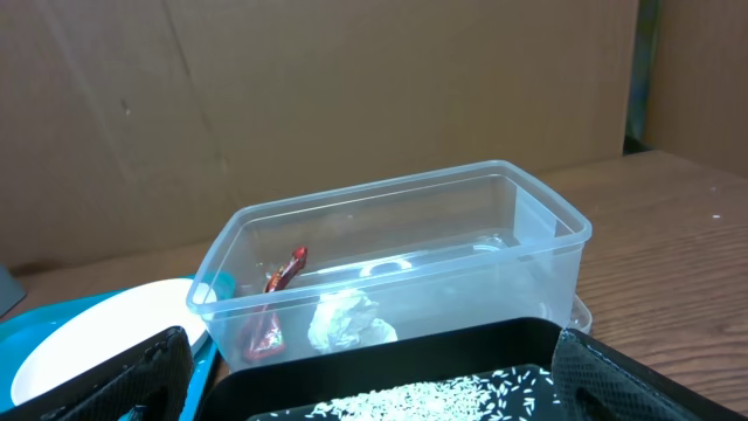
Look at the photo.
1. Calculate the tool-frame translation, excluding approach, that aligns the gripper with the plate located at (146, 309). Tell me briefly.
The gripper should go 26.8 cm left and 22.3 cm down.
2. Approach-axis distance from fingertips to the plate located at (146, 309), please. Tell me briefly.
It's 28.4 cm.
